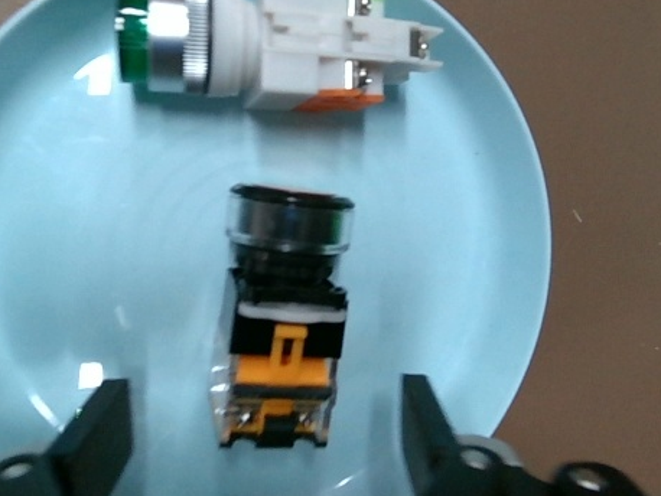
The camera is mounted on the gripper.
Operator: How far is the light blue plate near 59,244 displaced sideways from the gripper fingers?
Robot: That's 5.9 cm left.
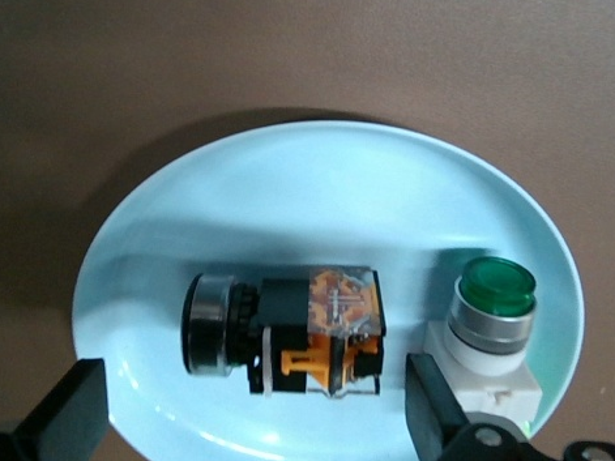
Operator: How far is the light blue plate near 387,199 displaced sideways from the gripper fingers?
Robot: That's 4.3 cm right.
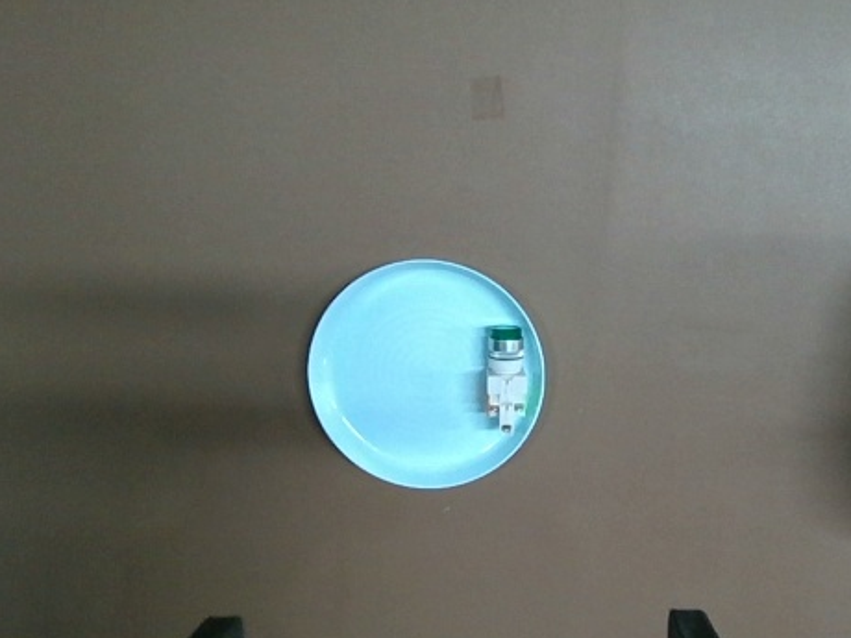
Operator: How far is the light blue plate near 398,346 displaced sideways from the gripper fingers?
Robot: That's 7.5 cm left.
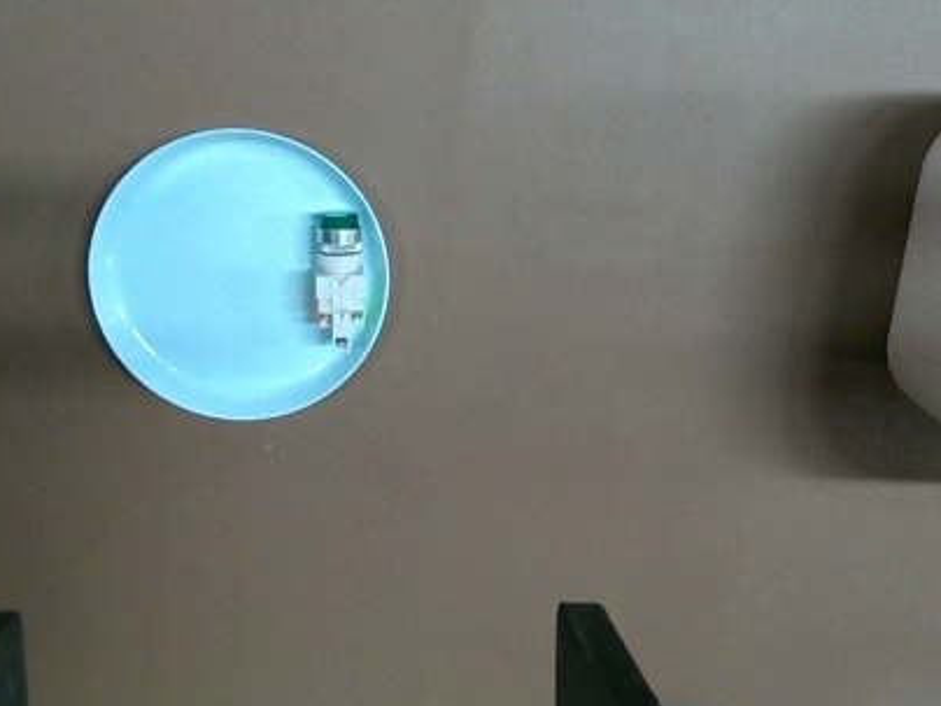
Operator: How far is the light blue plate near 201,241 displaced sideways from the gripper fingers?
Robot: That's 8.5 cm left.
